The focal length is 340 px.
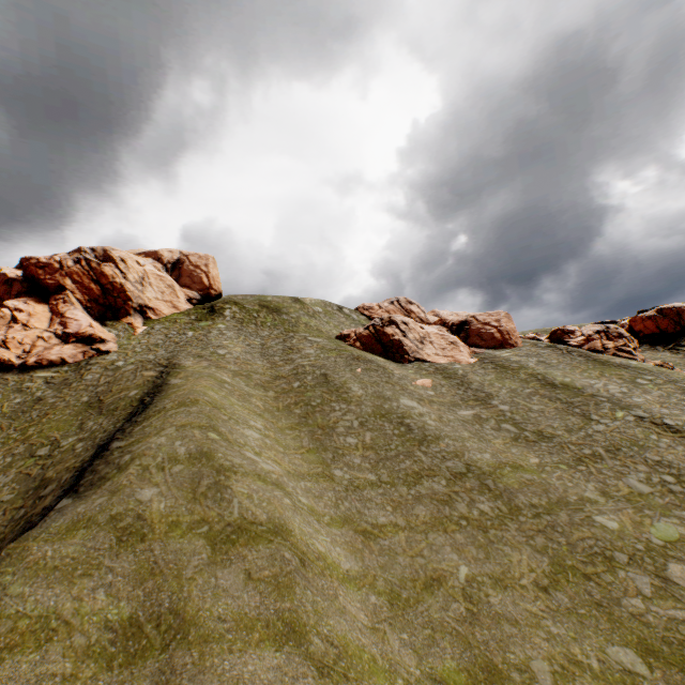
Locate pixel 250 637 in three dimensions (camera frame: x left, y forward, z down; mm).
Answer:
(2689, 10062, 8663)

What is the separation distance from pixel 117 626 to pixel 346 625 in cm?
695

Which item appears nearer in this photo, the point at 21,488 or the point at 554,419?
the point at 21,488

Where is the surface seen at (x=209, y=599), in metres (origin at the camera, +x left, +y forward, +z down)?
(4.19, 10.77, 8.09)

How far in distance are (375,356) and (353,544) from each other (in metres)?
28.2

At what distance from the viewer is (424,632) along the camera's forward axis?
41.1ft

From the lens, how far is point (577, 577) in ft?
49.6

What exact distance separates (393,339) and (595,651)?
1346 inches

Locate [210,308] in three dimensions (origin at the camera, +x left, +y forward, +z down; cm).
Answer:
(2009, 5206, -512)

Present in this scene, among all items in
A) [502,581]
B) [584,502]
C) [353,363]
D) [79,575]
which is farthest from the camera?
[353,363]

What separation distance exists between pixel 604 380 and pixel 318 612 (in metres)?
35.0

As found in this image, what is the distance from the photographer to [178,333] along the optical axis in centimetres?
4397

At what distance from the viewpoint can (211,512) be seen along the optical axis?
13773 mm

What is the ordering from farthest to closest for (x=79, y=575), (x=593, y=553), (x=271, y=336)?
(x=271, y=336), (x=593, y=553), (x=79, y=575)

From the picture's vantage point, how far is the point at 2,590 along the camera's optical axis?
1013 cm

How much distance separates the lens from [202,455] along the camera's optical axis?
54.1 feet

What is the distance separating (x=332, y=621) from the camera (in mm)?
11328

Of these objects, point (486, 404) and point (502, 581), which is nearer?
point (502, 581)

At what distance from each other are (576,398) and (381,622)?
2684 centimetres

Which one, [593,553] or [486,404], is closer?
[593,553]

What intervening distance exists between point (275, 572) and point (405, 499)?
9.29 m

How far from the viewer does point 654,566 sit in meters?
15.5

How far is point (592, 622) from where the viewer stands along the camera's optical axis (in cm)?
1341
